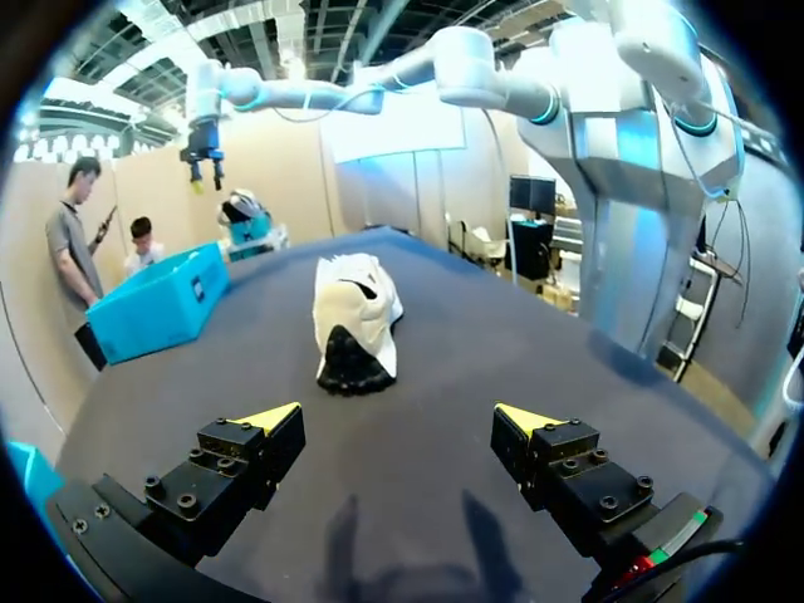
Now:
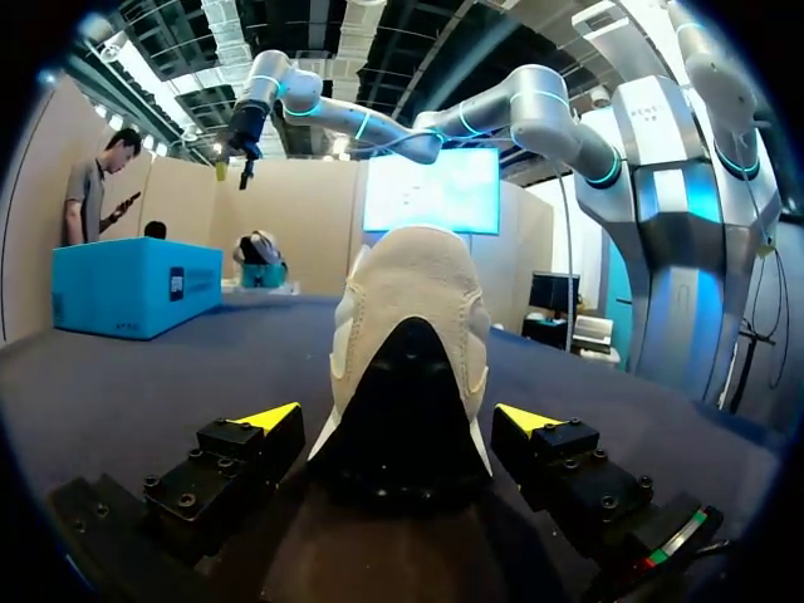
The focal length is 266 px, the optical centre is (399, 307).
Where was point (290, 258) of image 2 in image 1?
[271, 204]
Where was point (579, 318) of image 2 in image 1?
[558, 219]
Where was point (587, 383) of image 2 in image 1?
[496, 310]
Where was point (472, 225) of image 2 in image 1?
[439, 143]
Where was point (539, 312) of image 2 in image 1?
[520, 213]
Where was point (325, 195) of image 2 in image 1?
[291, 139]
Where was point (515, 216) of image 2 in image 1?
[483, 127]
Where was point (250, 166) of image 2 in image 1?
[219, 169]
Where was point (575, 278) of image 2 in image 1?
[551, 181]
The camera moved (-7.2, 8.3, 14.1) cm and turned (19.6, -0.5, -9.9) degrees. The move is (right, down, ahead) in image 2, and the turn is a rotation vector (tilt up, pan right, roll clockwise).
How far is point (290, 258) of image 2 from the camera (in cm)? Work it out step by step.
In image 1: (271, 204)
Lens distortion: too large to triangulate
Depth by eye ~ 223.3 cm
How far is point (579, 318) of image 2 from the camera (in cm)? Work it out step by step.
In image 1: (558, 219)
Lens distortion: too large to triangulate
Depth by eye ~ 183.6 cm
